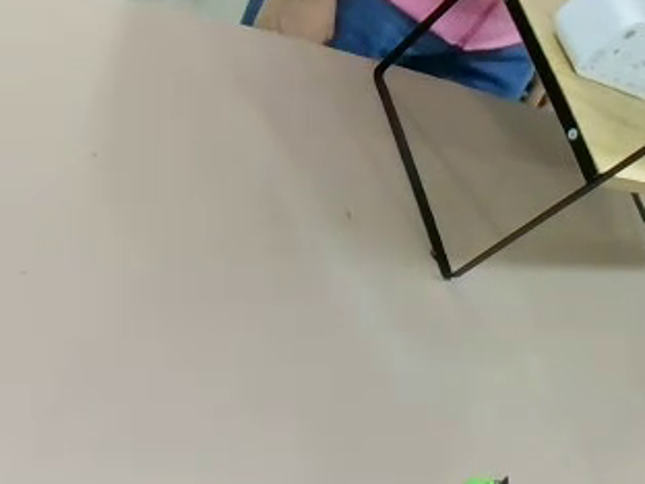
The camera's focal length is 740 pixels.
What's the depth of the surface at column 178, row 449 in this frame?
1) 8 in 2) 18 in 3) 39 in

2

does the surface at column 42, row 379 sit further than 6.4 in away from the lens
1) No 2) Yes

2

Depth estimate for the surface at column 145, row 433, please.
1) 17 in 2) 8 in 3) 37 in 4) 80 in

1

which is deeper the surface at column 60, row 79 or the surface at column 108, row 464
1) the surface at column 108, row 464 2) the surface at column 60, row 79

2

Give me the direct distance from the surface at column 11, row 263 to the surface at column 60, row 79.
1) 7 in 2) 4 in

1

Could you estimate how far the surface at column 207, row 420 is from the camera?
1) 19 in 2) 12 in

1

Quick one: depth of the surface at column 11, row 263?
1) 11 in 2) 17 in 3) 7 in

2

